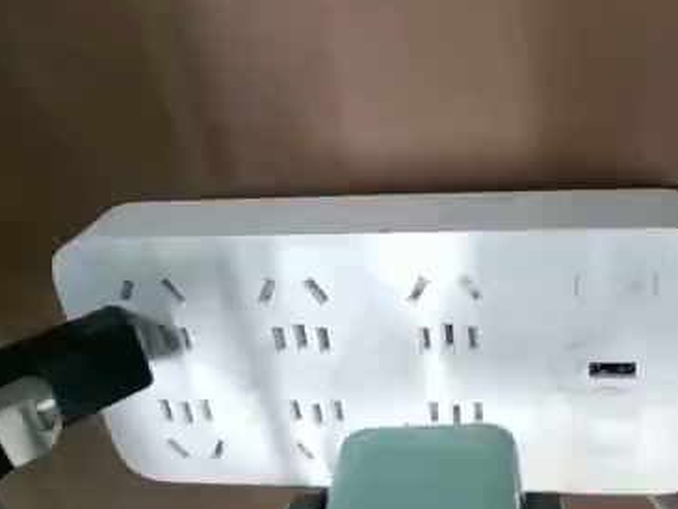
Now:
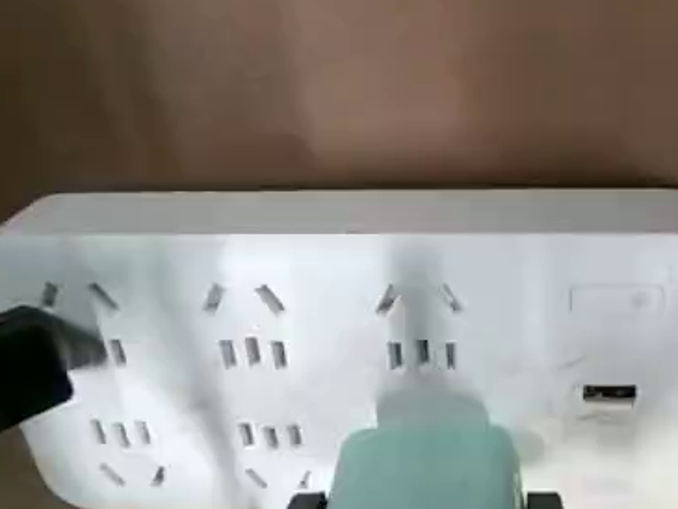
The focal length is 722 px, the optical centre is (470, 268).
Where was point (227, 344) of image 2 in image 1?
[278, 330]
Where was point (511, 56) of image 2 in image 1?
[521, 76]
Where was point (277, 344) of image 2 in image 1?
[322, 330]
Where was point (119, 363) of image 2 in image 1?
[185, 348]
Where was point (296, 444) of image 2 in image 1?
[338, 419]
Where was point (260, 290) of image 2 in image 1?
[307, 283]
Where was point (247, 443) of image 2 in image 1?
[296, 418]
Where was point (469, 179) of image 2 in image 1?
[486, 183]
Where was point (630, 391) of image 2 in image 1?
[631, 367]
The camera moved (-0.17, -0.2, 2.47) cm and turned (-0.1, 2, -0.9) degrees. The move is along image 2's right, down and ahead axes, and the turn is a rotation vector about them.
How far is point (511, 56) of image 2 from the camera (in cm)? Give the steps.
Match in image 1: (521, 76)
Lens distortion: small
With the camera's turn undone = (521, 76) rotated by (0.1, -2, 0.9) degrees = (499, 76)
Disparity in y = 76 − 56 = 20 px
Pixels from centre = 76 − 268 = -192 px
Depth = (focal length × move down − pixels from centre × move ahead) / disparity = (722 × (-0.2) − (-192) × 2.47) / 20 = (-144.4 − (-474.24)) / 20 = 329.84 / 20 = 16.5 cm
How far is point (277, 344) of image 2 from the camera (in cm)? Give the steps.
Match in image 1: (322, 330)
Lens distortion: small
With the camera's turn undone = (322, 330) rotated by (0.1, -2, 0.9) degrees = (295, 327)
Disparity in x = 295 − 277 = 18 px
Pixels from centre = 295 − 470 = -175 px
Depth = (focal length × move right − pixels from centre × move ahead) / disparity = (722 × (-0.17) − (-175) × 2.47) / 18 = (-122.74 − (-432.25)) / 18 = 309.51 / 18 = 17.2 cm
